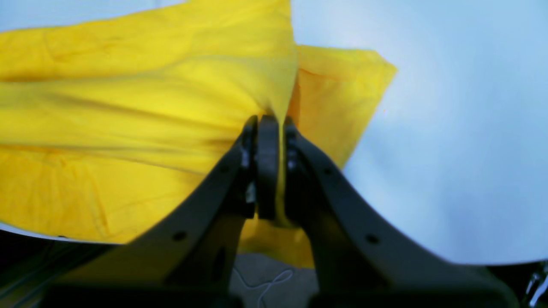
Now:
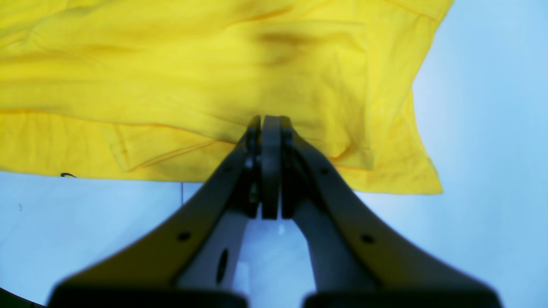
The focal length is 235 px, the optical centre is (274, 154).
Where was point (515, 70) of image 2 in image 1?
out of view
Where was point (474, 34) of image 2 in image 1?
out of view
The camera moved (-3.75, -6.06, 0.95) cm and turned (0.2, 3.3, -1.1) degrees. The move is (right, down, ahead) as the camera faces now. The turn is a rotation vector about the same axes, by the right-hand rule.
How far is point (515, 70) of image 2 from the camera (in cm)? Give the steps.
Match in image 1: out of view, so can't triangulate
Depth ≈ 17.6 cm
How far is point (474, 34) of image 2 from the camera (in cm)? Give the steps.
Match in image 1: out of view, so can't triangulate
Depth ≈ 17.5 cm
